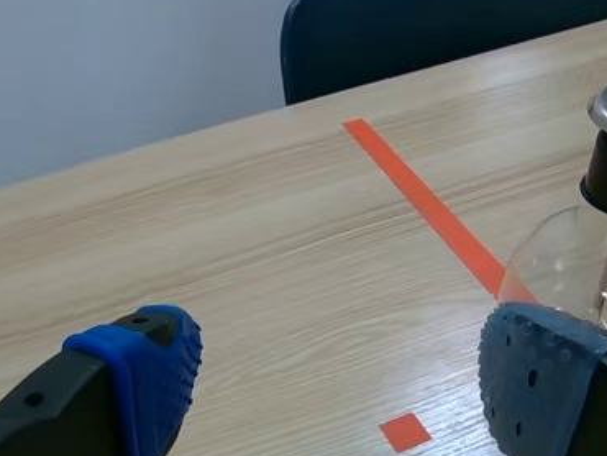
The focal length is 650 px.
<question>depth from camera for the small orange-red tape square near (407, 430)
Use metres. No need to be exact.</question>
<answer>About 0.32 metres.</answer>
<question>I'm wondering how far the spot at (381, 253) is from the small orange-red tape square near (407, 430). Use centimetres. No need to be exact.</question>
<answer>About 15 centimetres.</answer>
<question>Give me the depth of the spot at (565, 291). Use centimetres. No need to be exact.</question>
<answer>About 28 centimetres.</answer>
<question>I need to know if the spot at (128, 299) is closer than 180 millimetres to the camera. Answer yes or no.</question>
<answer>No.</answer>
